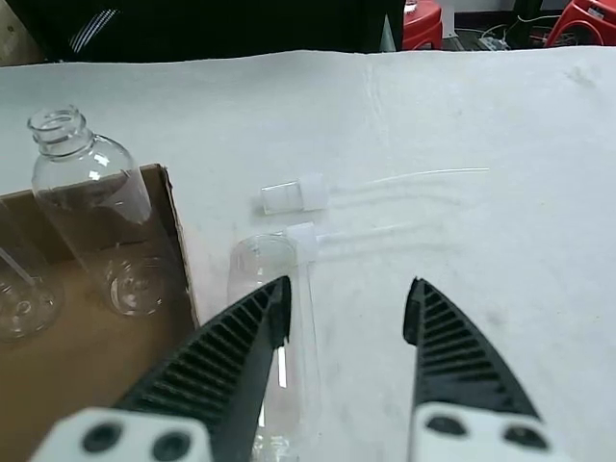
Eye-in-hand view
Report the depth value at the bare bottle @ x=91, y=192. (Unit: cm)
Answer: The camera is 16.5 cm from the bare bottle @ x=91, y=192.
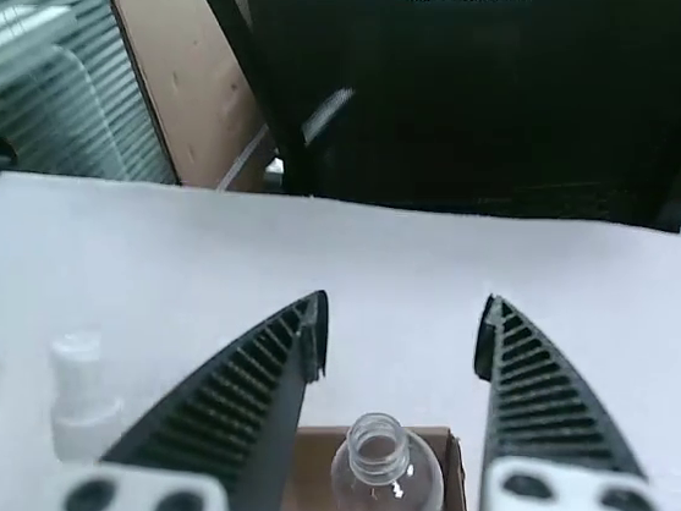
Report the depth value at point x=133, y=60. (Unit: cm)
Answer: The camera is 108.2 cm from point x=133, y=60.
